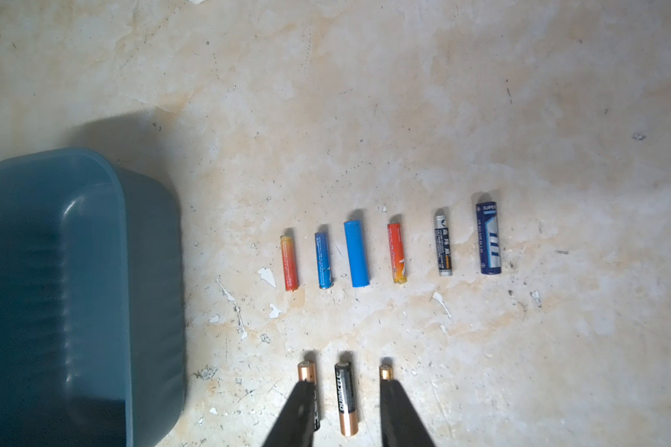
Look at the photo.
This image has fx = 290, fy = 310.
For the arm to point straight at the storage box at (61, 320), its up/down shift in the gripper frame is 0.110 m down.
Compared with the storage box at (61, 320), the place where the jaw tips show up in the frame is lower.
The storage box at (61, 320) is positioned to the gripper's left.
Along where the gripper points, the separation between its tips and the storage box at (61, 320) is 0.155 m.
